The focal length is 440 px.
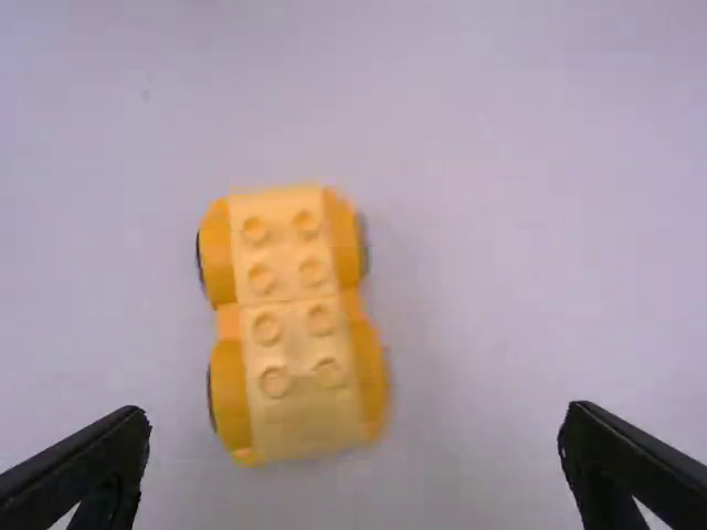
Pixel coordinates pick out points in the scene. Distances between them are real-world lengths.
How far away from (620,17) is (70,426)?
1.203 feet

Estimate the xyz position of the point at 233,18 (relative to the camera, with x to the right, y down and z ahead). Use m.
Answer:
(-0.064, -0.134, 0.227)

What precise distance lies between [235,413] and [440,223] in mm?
126

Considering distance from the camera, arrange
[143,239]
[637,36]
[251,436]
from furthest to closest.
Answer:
[637,36]
[143,239]
[251,436]

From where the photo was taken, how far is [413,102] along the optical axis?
227mm

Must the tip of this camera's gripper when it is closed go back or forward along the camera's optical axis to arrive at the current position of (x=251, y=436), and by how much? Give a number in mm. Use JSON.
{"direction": "forward", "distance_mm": 39}

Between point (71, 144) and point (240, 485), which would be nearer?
point (240, 485)

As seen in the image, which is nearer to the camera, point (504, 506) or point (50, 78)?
point (504, 506)

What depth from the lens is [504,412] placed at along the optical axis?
0.605ft

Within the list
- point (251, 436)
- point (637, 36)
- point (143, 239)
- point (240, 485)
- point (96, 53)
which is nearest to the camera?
point (251, 436)

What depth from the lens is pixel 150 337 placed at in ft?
0.57

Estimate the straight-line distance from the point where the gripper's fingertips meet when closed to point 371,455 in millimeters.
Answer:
86

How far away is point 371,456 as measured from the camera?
0.17 meters

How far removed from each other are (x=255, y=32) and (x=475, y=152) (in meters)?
0.13

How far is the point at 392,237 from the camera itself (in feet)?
0.66

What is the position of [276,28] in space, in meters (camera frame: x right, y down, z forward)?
(-0.042, -0.129, 0.229)

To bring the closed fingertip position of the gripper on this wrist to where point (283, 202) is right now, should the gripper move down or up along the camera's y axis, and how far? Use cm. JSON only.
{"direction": "up", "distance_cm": 5.9}

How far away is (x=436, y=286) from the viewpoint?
197 millimetres

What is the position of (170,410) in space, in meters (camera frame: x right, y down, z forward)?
(-0.071, 0.054, 0.167)

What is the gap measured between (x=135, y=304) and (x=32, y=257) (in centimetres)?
4.7

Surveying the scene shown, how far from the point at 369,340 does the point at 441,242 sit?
0.244ft

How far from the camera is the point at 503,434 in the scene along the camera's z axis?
0.18 metres

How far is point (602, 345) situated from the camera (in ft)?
0.66

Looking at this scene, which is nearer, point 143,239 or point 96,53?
point 143,239

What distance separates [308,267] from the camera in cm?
14.8

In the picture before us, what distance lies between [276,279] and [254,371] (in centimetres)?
3.1

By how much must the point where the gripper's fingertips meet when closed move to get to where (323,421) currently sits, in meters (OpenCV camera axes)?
(-0.011, 0.013, 0.042)
